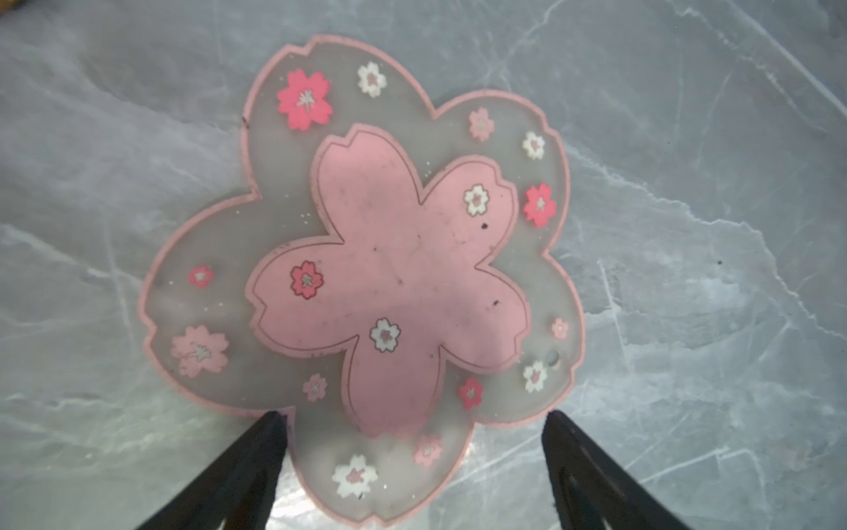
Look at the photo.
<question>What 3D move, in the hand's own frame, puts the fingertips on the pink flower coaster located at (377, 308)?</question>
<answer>left 11 mm, up 26 mm, forward 24 mm</answer>
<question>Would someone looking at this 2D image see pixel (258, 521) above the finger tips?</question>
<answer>no</answer>
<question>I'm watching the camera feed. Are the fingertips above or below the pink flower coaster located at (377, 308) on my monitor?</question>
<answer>below</answer>
